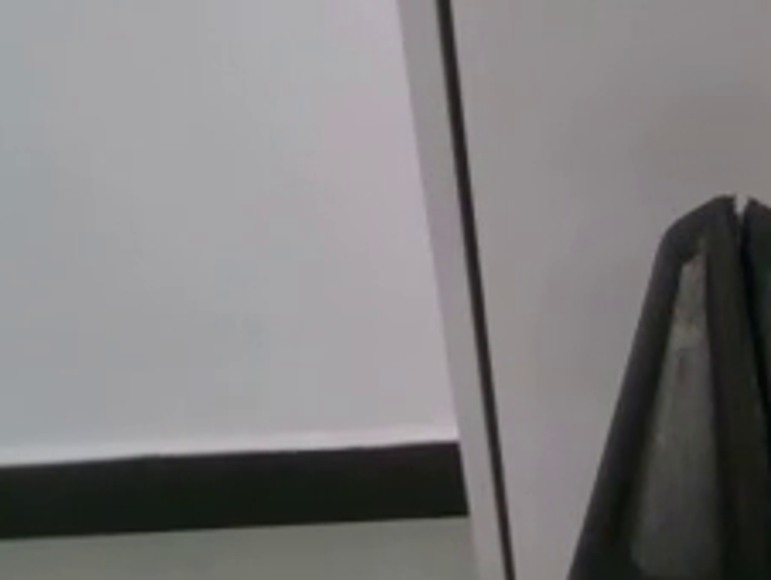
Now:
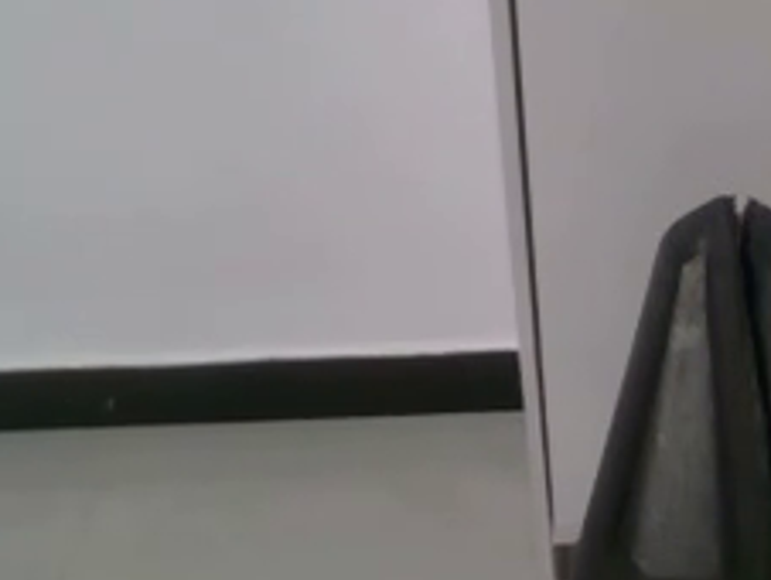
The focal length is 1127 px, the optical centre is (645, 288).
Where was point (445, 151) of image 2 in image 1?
[365, 173]
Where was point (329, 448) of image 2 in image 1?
[223, 574]
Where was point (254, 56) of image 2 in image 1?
[71, 33]
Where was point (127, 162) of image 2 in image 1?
out of view
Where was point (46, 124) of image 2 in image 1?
out of view
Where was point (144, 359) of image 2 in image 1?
out of view
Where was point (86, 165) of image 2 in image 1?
out of view
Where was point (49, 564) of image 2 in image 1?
out of view
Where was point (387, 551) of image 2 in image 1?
out of view
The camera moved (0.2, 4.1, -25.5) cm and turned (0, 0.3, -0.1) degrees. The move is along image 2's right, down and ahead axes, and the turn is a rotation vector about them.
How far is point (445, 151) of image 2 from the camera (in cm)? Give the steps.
Match in image 1: (365, 173)
Lens distortion: small
With the camera's turn undone = (365, 173) rotated by (0, -0.3, 0.1) degrees = (359, 172)
Parallax in x = 359 − 445 = -86 px
Pixels from centre = 359 − 645 = -286 px
Depth = (focal length × move right − pixels from centre × move ahead) / parallax = (1127 × 0.2 − (-286) × (-25.5)) / (-86) = (225.4 − 7293) / (-86) = -7067.6 / (-86) = 82.2 cm
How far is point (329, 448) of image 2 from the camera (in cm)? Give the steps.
Match in image 1: (223, 574)
Lens distortion: small
With the camera's turn undone = (223, 574) rotated by (0, -0.3, 0.1) degrees = (216, 574)
Parallax in y = 574 − 448 = 126 px
Pixels from centre = 574 − 288 = 286 px
Depth = (focal length × move down − pixels from centre × move ahead) / parallax = (1127 × 4.1 − 286 × (-25.5)) / 126 = (4620.7 − (-7293)) / 126 = 11913.7 / 126 = 94.6 cm
